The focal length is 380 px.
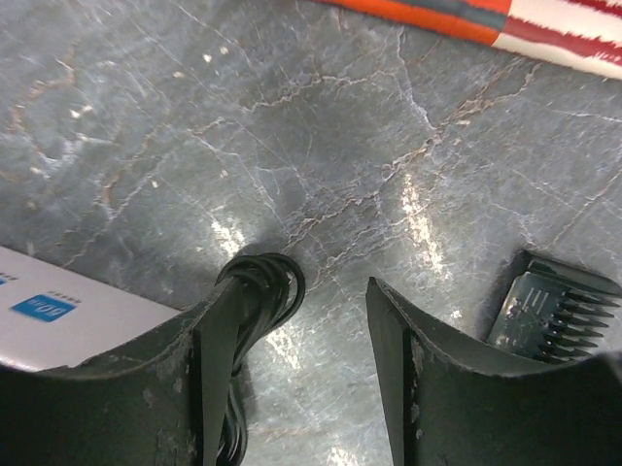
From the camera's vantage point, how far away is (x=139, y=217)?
6.46 inches

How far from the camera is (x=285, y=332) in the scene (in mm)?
172

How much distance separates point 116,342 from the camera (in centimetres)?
13.6

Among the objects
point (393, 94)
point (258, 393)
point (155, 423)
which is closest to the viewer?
point (155, 423)

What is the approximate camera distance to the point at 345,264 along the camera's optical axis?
16.2 cm

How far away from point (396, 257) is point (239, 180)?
73mm

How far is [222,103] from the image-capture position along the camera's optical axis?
151mm

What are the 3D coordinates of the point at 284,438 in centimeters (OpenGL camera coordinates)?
(-1.2, -10.0, -18.5)

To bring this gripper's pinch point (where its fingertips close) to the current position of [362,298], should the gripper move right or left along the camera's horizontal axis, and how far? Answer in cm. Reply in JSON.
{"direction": "right", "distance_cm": 2.5}

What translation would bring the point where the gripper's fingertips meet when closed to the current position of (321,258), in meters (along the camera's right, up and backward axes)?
(0.007, 0.010, -0.014)

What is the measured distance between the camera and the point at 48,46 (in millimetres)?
150

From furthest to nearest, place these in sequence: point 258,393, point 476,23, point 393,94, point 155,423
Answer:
point 258,393
point 393,94
point 476,23
point 155,423

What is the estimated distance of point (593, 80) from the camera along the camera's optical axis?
0.457 ft

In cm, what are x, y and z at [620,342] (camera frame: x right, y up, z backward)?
(13.4, -4.7, -16.1)

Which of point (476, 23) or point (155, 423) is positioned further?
point (476, 23)

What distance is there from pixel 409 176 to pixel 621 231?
0.088 m

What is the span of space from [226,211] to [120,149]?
5.1 cm

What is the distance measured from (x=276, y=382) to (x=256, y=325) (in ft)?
0.135

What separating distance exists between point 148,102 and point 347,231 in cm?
9.7

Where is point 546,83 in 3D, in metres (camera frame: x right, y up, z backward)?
(0.089, 0.056, -0.141)

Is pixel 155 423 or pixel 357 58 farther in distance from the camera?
pixel 357 58

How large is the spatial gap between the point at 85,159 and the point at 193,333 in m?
0.111

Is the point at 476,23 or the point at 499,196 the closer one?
the point at 476,23

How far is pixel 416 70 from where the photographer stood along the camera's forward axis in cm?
14.3

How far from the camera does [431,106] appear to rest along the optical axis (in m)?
0.145

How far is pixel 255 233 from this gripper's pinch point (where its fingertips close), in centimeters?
3.2

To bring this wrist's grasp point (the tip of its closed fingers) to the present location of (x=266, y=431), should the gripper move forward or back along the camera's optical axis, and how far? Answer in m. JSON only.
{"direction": "forward", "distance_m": 0.036}
